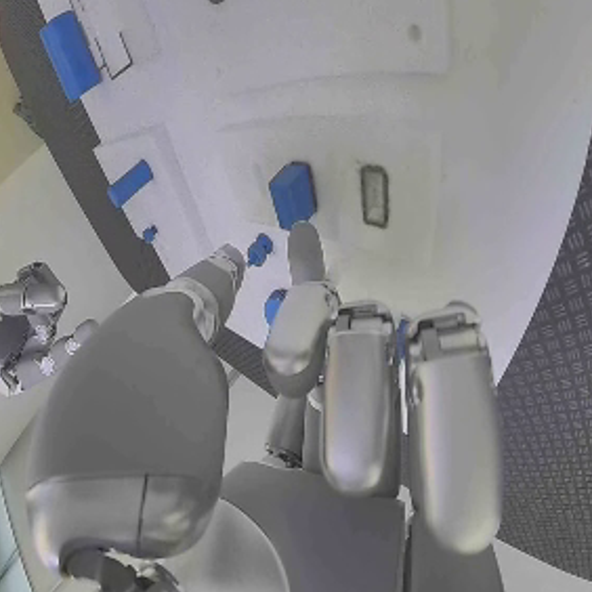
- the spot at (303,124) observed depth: 11.7 cm
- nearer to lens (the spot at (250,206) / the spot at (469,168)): the spot at (469,168)
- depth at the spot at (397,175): 10.7 cm
